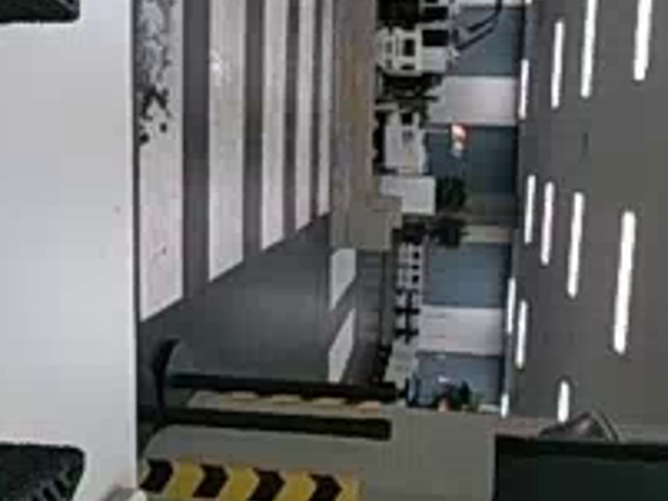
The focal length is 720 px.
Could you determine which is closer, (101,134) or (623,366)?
(101,134)

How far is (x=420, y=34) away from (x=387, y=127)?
124.7 centimetres

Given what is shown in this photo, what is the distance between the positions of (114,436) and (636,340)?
594.5 centimetres

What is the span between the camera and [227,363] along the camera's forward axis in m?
3.642

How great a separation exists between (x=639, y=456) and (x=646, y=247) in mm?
4607

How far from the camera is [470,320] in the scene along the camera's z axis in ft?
47.970

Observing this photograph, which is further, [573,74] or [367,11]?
[573,74]

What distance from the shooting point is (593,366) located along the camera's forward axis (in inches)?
288.81

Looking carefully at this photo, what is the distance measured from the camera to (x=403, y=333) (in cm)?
1495.1

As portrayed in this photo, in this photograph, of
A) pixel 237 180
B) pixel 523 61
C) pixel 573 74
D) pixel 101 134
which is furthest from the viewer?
pixel 523 61

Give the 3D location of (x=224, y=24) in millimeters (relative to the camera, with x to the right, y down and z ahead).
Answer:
(-495, -1027, 3249)

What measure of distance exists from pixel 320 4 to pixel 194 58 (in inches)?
115.70

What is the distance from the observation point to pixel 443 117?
1382.3cm

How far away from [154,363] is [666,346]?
3917 mm

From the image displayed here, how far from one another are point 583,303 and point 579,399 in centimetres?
105.4

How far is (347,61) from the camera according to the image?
7.005 metres

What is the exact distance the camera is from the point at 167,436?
8.494ft

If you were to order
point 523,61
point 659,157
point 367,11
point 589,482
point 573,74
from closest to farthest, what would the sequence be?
point 589,482 < point 659,157 < point 367,11 < point 573,74 < point 523,61

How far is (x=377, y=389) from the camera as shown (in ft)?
8.924

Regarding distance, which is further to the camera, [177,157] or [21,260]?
[177,157]

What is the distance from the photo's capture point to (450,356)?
48.472 feet

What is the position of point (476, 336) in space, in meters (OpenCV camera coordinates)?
(2.900, 1.740, 14.619)

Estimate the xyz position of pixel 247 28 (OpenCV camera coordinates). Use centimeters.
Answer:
(-43.3, -112.5, 361.3)
